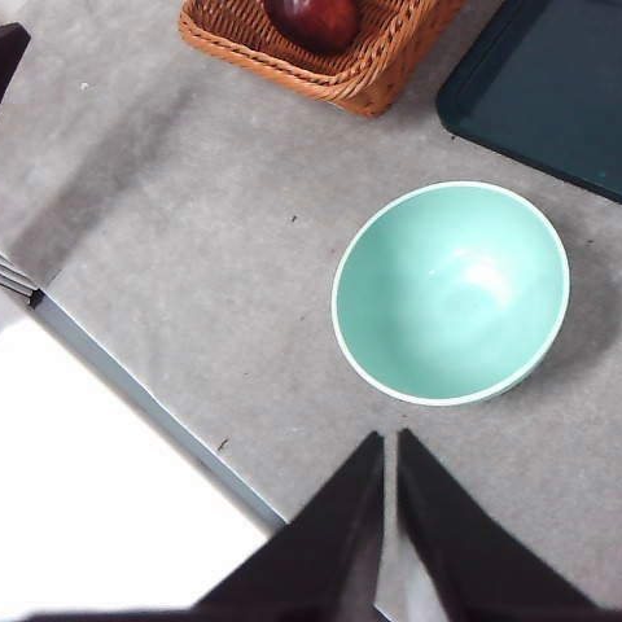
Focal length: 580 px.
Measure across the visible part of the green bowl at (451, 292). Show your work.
True size ~ 11.7 cm
Edge pixels: (332, 293), (568, 293)
Size in pixels = 568 - 332 = 236 px
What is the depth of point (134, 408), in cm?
39.6
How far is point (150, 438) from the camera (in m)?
0.381
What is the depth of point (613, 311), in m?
0.313
